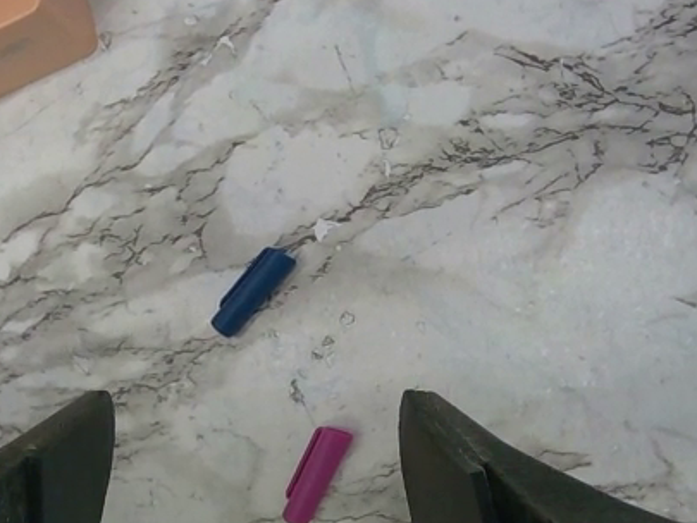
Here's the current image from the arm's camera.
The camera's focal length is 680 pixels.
The scene depth at the spot at (468, 12) is 27.0 cm.
The image puts the spot at (286, 110) at a depth of 28.1 cm.
The camera is separated from the spot at (384, 479) by 25.7 cm.
Measured from the camera, the spot at (629, 40) is 25.8 cm away.
The distance of the spot at (315, 338) from the spot at (629, 40) is about 15.7 cm.
The camera sees the spot at (315, 338) at a depth of 26.8 cm.
The Euclidean distance from the spot at (468, 12) to the spot at (286, 110) measures 7.9 cm.
In this image, the depth of the spot at (534, 198) is roughly 25.8 cm.
